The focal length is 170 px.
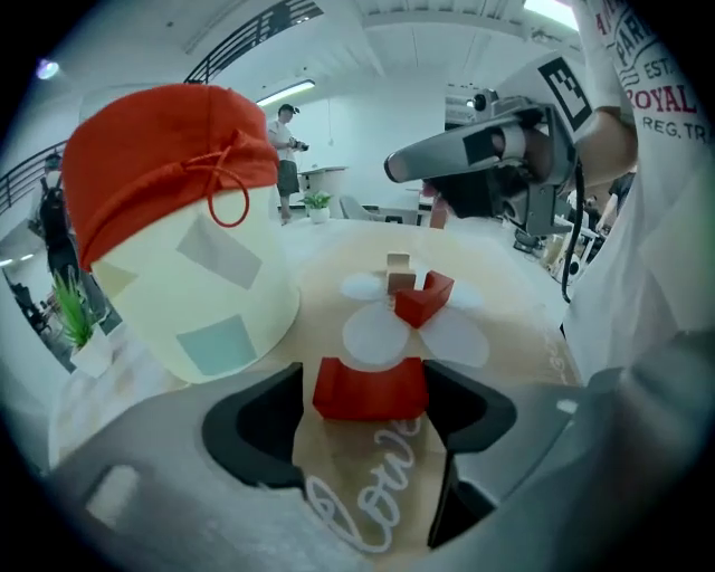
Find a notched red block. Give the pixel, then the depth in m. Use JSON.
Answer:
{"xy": [423, 297], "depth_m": 0.144}

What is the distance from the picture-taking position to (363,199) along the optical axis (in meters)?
3.010

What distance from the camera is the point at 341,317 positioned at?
16.7cm

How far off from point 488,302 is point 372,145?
3245 mm

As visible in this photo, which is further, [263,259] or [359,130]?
[359,130]

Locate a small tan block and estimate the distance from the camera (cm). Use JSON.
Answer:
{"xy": [400, 277], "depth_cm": 18.1}

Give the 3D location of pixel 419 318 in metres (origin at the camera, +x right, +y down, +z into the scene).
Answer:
(0.054, 0.034, 0.145)

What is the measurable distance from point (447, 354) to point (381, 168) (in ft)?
10.563

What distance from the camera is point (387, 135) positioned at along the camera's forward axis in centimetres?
226.0

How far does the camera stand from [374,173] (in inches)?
105.58

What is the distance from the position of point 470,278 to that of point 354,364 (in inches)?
8.05

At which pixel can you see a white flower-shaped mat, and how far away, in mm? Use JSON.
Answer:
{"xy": [373, 333], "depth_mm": 150}

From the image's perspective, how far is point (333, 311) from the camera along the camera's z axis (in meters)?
0.176

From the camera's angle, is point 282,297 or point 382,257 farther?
point 382,257

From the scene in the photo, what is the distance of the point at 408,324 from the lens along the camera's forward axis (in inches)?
6.16

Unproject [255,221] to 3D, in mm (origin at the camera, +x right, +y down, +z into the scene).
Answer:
(-67, -39, 95)

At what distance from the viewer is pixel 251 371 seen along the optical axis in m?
0.114

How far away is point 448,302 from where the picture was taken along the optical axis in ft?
0.595

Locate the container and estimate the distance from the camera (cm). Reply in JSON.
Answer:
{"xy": [211, 295], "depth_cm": 8.1}

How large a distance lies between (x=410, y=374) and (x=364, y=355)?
4.4cm

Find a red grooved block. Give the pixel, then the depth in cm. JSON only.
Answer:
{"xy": [371, 389], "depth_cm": 8.9}

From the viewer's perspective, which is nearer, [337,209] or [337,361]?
[337,361]
